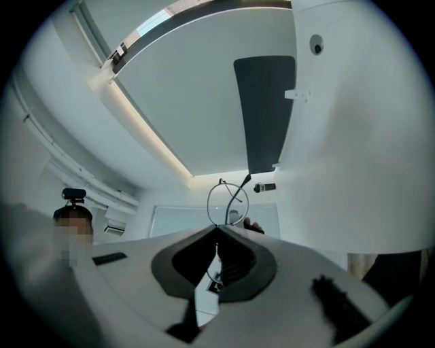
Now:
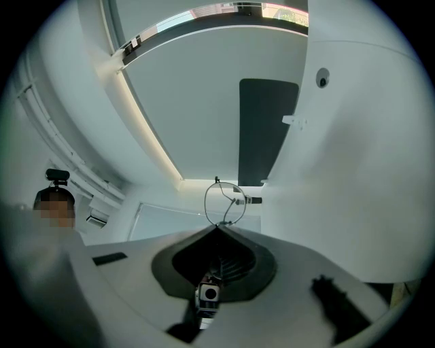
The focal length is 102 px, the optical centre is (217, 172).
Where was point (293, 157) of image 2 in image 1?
[302, 133]
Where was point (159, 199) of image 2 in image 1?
[172, 199]
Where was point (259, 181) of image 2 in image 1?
[270, 166]
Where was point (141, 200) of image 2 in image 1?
[155, 204]
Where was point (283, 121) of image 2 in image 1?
[286, 96]
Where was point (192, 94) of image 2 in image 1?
[187, 88]
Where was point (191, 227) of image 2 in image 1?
[207, 222]
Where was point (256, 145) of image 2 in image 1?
[262, 128]
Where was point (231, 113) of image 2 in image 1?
[230, 100]
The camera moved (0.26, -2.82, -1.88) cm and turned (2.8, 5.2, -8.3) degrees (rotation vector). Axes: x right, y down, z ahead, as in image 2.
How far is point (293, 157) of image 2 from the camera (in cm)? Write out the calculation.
In image 1: (302, 133)
Lens distortion: too large to triangulate
Estimated depth ≈ 40.7 cm
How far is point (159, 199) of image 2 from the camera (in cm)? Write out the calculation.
In image 1: (172, 199)
Lens distortion: too large to triangulate
Estimated depth ≈ 124.7 cm
